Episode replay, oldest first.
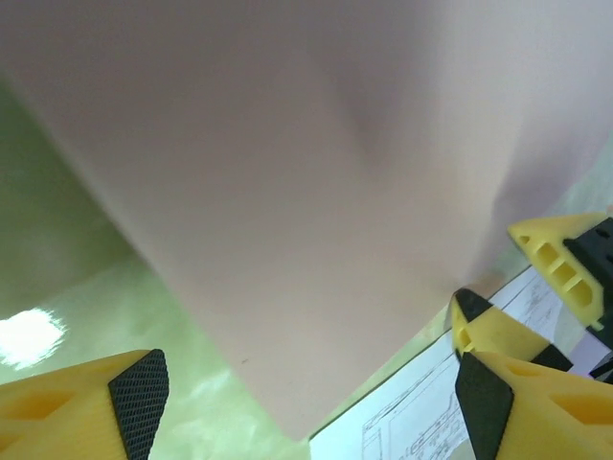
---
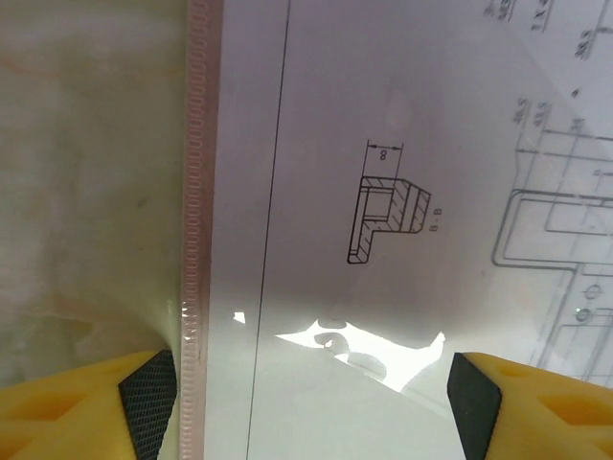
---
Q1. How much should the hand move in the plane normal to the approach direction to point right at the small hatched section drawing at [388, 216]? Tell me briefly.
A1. 2 cm to the right and 3 cm up, roughly.

